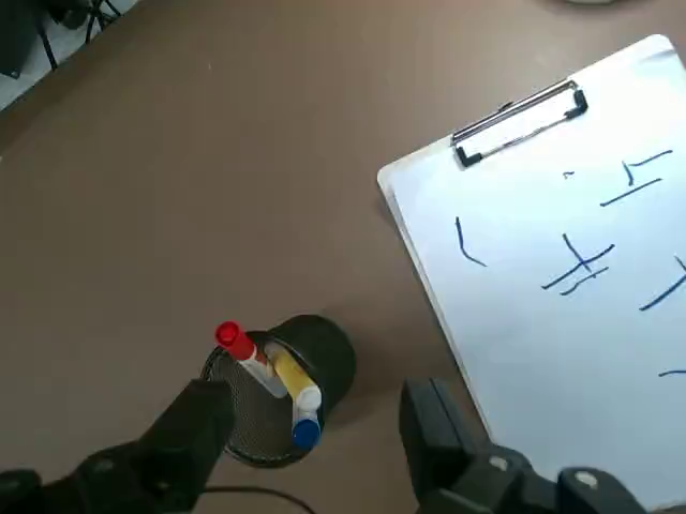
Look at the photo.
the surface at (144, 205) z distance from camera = 394 mm.
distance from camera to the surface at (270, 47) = 358 mm.
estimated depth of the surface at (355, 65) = 340 mm.
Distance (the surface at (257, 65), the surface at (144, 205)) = 168 mm.
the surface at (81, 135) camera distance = 411 mm.
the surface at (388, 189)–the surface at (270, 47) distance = 164 mm.
